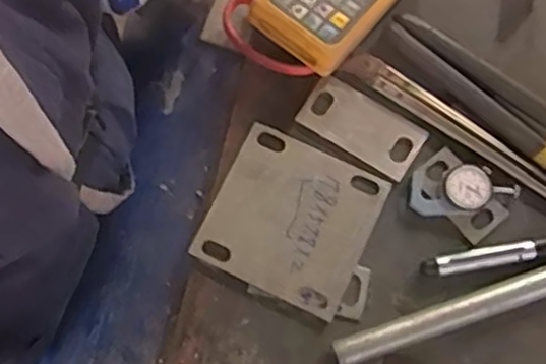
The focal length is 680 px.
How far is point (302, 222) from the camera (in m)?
0.541
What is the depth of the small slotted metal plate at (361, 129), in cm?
56.2
